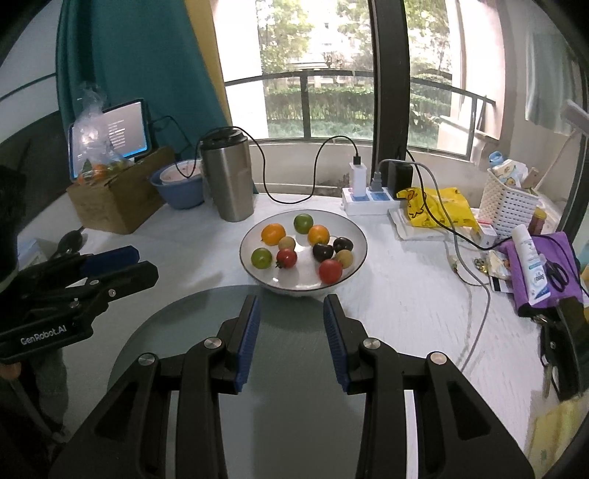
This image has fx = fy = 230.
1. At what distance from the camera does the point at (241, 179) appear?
about 38.1 cm
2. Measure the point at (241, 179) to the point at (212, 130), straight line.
about 11.1 cm
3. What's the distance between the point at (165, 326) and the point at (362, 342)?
about 25.6 cm
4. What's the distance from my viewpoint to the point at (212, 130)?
about 36.1 cm
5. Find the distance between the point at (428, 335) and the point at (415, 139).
about 200.2 cm
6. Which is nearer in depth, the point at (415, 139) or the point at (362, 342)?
the point at (362, 342)
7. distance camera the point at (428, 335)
about 20.3 cm
